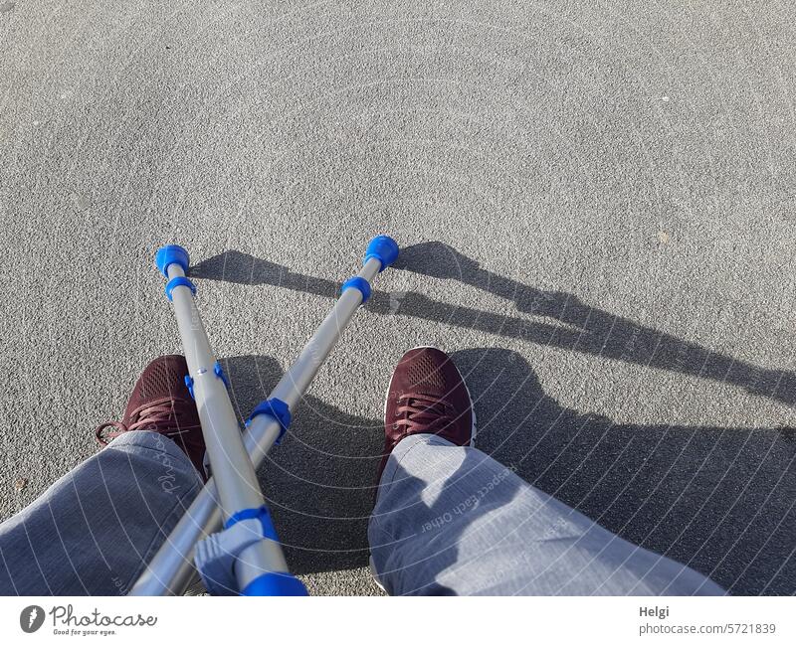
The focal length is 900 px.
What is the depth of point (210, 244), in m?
1.08
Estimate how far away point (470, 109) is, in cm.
116.4
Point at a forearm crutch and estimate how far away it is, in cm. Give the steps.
Pixel: (238, 453)
Opposite edges: (205, 584), (375, 239)
Apparent size = sqrt((375 - 205)**2 + (584 - 239)**2) = 385 px
Real size ~ 34.6 cm
Depth = focal length * real size / apparent size = 900 * 34.6 / 385 = 80.9 cm
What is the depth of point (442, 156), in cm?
113.2
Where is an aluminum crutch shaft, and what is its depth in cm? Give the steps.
Pixel: (262, 432)
Opposite edges: (148, 593), (390, 241)
Apparent size = sqrt((390 - 148)**2 + (593 - 241)**2) = 427 px
Real size ~ 41.1 cm
Depth = focal length * real size / apparent size = 900 * 41.1 / 427 = 86.6 cm
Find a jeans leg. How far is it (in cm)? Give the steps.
Pixel: (499, 533)
Opposite edges: (377, 500), (723, 592)
Apparent size = sqrt((723 - 377)**2 + (592 - 500)**2) = 358 px
Real size ~ 30.5 cm
Depth = focal length * real size / apparent size = 900 * 30.5 / 358 = 76.7 cm
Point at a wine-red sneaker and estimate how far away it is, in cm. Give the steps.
Pixel: (427, 401)
Opposite edges: (380, 480), (440, 350)
Apparent size = sqrt((440 - 380)**2 + (480 - 350)**2) = 143 px
Real size ~ 15.4 cm
Depth = focal length * real size / apparent size = 900 * 15.4 / 143 = 96.9 cm
